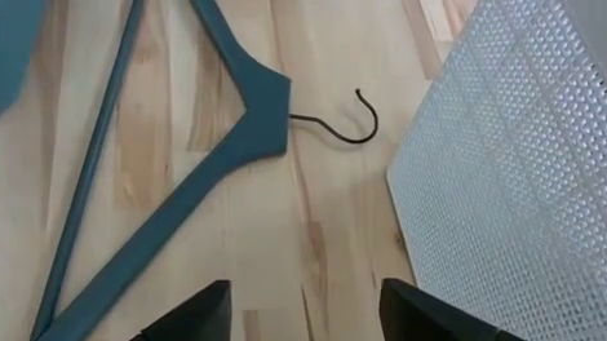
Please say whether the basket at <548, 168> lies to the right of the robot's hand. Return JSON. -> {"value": true}
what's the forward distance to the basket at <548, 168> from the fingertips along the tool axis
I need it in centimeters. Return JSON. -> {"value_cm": 8.6}
